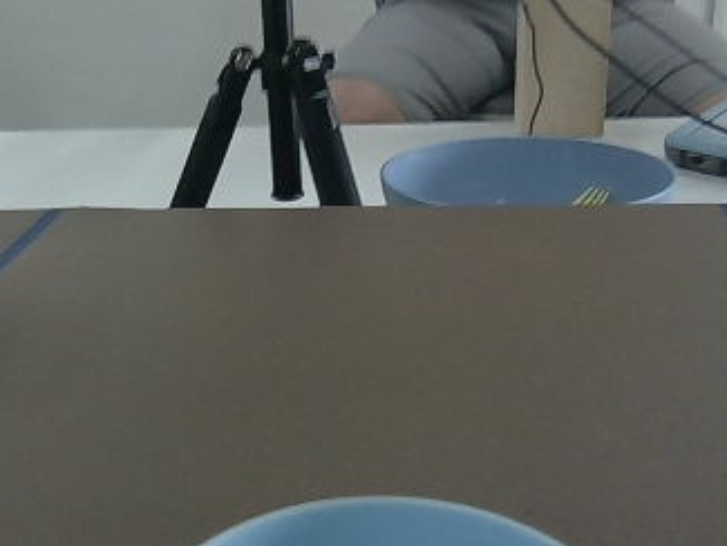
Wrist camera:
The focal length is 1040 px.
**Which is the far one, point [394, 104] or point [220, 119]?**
point [394, 104]

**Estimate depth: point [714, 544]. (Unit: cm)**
31.1 centimetres

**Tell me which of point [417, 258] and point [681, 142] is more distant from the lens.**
point [681, 142]

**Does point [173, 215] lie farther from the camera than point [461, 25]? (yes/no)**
no

